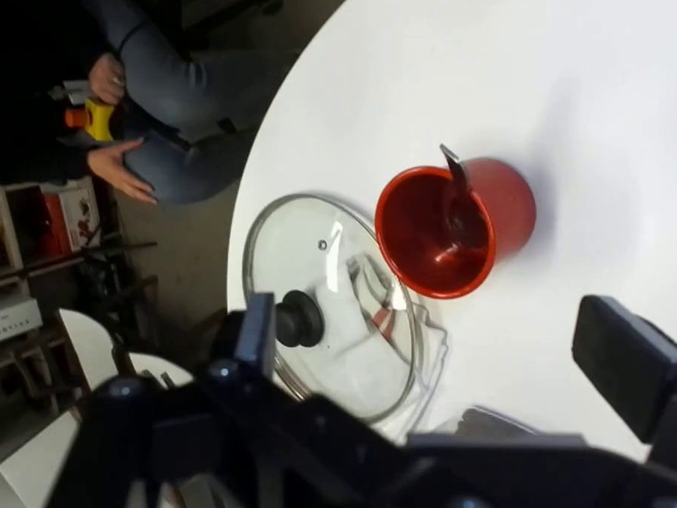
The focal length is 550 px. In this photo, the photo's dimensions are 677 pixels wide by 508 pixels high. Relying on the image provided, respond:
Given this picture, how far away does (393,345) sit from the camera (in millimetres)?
522

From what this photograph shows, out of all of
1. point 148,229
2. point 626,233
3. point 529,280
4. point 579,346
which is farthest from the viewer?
point 148,229

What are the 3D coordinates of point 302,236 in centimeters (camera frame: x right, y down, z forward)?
(-3.8, -1.9, 58.0)

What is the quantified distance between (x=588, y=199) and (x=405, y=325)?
0.201m

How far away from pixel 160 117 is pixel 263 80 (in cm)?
25.5

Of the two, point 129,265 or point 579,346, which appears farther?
point 129,265

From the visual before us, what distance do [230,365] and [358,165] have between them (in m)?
0.403

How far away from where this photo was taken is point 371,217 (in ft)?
1.671

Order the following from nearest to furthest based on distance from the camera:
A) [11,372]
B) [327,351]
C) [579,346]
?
[579,346]
[327,351]
[11,372]

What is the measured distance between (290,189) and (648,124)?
333 mm

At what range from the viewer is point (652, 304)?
0.368m

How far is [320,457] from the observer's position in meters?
0.084

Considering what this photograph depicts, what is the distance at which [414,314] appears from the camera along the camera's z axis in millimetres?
503

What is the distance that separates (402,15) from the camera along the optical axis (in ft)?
1.394

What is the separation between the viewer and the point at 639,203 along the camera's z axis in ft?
1.163

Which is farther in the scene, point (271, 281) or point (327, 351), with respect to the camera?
point (271, 281)

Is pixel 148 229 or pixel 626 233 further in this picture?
pixel 148 229

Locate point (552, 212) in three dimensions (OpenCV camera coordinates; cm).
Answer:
(15.1, -2.9, 39.4)

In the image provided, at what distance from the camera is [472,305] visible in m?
0.463

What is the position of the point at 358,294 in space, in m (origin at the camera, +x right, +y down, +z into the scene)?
(0.019, 0.038, 0.518)

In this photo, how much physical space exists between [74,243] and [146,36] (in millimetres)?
1697

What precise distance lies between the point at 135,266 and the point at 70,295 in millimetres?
403

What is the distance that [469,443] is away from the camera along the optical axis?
99 millimetres
